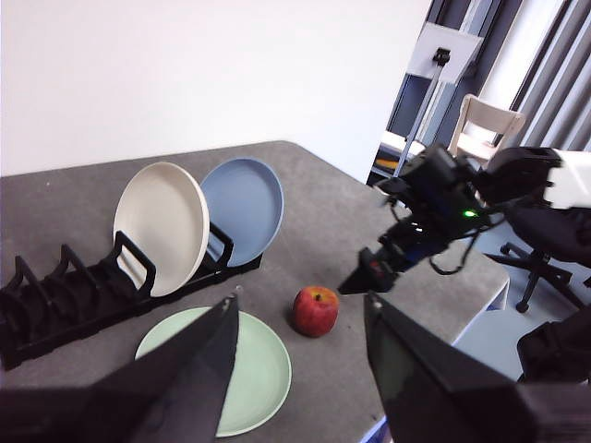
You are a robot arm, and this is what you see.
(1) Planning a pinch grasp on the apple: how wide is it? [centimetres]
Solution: That'd be about 7.1 centimetres.
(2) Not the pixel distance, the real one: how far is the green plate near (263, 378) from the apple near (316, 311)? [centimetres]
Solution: Straight line: 12.2 centimetres.
